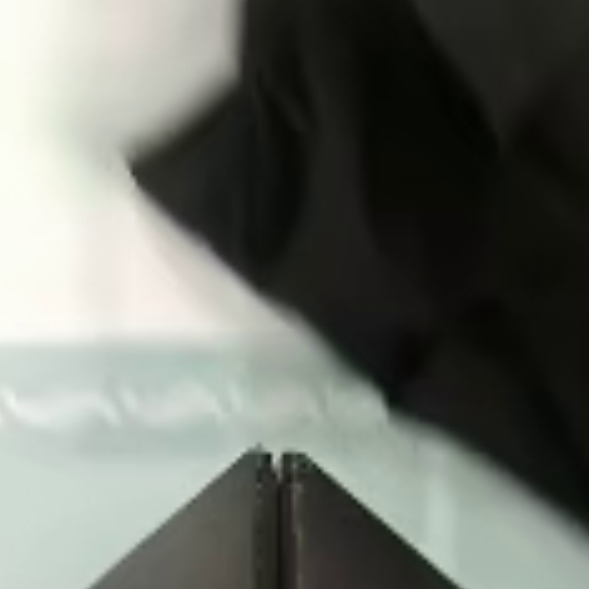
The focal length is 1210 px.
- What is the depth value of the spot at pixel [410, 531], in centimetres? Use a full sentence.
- The spot at pixel [410, 531] is at a depth of 41 centimetres.
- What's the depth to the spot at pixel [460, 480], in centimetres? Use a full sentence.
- The z-distance from the camera to the spot at pixel [460, 480] is 42 centimetres.
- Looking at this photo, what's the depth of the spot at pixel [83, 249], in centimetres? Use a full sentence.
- From where the picture was taken, the spot at pixel [83, 249] is about 35 centimetres away.
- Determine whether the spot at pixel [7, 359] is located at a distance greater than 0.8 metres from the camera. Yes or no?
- no
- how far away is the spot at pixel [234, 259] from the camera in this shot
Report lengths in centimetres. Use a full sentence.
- The z-distance from the camera to the spot at pixel [234, 259] is 37 centimetres.
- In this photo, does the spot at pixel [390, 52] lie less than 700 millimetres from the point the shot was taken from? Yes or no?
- yes
